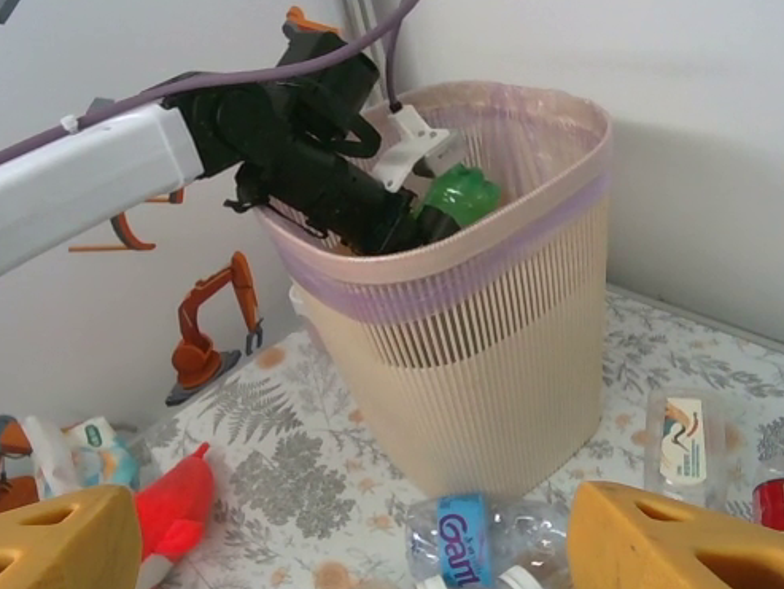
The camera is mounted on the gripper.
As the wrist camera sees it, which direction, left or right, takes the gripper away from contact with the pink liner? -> Left
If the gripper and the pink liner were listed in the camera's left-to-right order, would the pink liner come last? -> Yes
